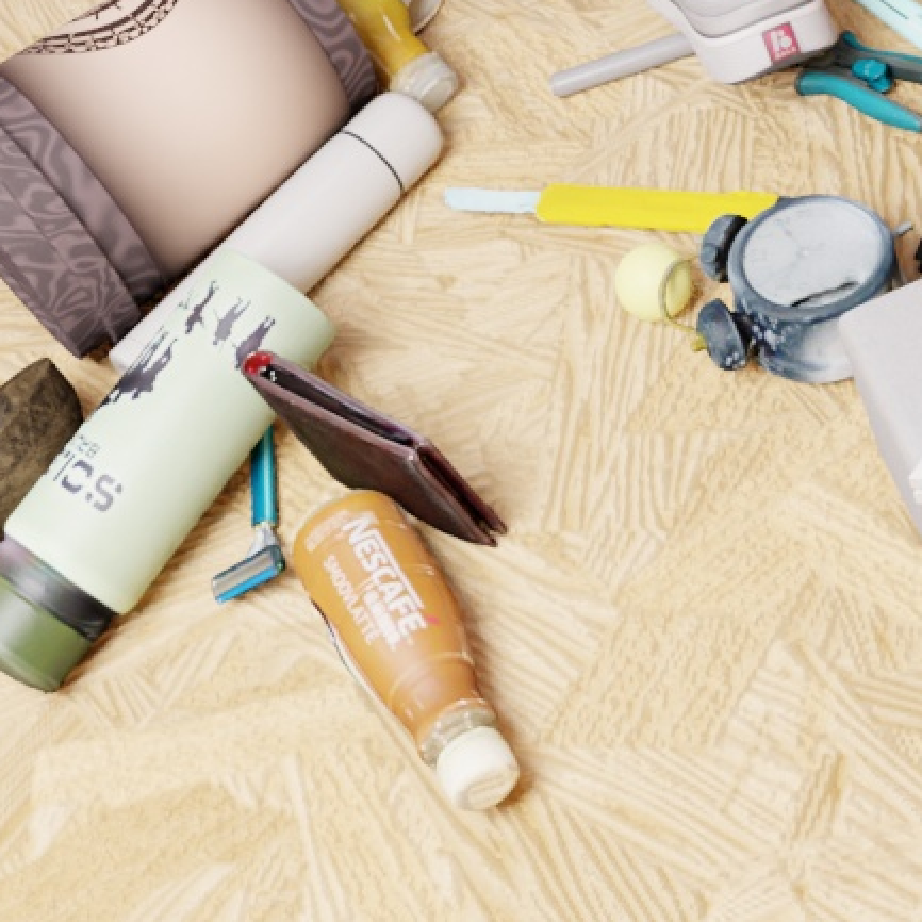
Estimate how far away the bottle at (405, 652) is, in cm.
88.6
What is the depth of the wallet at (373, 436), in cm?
94.7
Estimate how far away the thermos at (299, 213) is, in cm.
109.5
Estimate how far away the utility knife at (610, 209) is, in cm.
106.7
